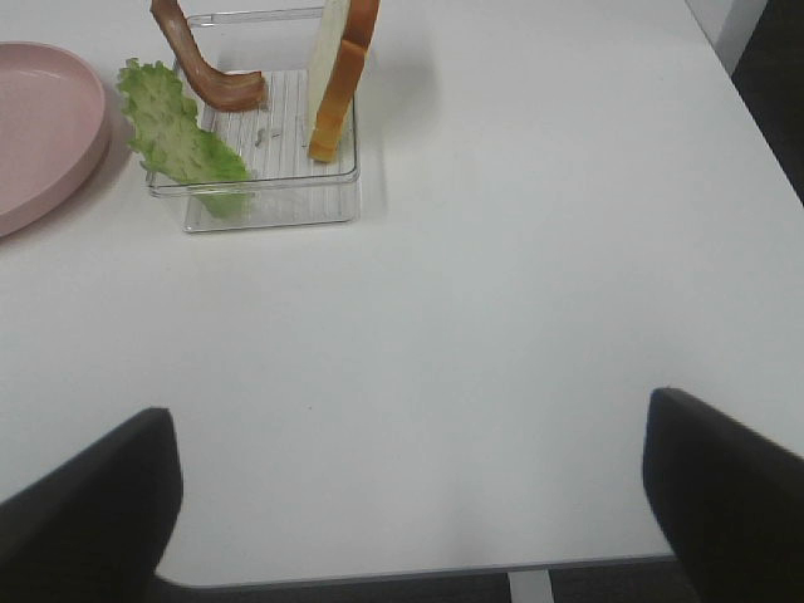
1. To set a sponge in the same half of the image as the bacon strip, should the robot put it in the right or left half?
left
2. Splitting the image down the middle and listing items per half, on which half's list, right or left, does the bacon strip appear?
left
